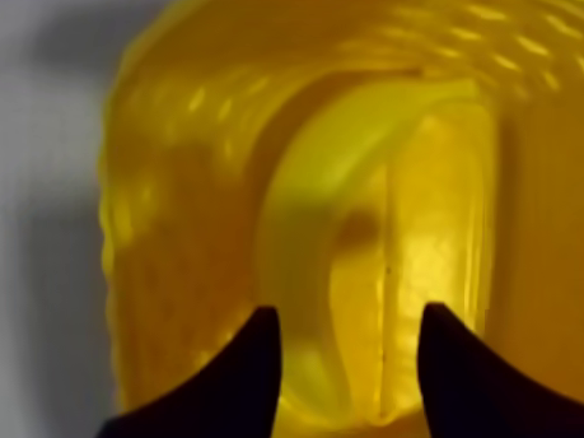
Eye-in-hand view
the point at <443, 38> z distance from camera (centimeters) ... 18
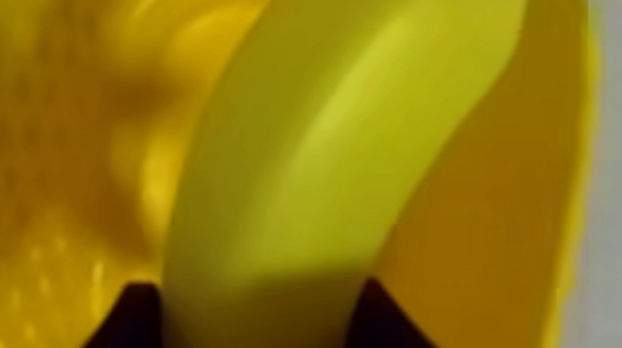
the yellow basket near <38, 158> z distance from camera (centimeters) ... 25
